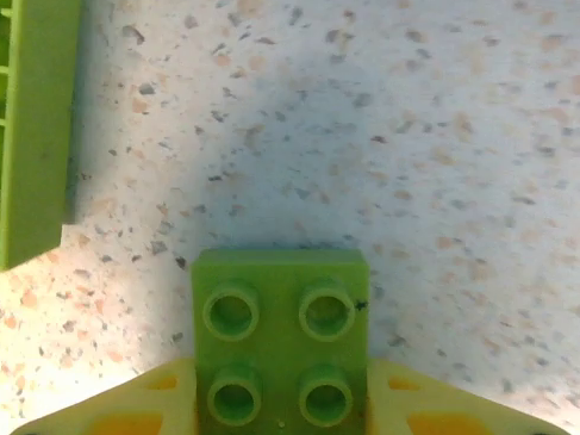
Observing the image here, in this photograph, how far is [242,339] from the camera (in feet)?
0.27

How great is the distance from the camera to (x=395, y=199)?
0.309ft

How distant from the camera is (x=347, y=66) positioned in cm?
9.0

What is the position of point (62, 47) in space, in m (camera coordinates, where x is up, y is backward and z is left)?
(0.030, -0.080, 0.040)

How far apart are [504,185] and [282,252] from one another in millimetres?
46

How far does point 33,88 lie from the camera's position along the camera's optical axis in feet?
0.24

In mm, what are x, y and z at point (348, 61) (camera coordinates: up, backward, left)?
(30, -89, -11)

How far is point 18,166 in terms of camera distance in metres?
0.07

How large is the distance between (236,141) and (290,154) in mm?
11

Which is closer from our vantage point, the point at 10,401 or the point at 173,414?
the point at 173,414

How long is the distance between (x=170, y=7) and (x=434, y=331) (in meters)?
0.08

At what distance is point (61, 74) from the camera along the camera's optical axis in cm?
8.1

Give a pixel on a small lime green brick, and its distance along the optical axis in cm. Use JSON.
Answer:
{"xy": [280, 370], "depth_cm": 8.6}

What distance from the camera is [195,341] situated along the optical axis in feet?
0.28

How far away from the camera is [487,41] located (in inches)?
3.50

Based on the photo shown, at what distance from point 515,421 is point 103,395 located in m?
0.06
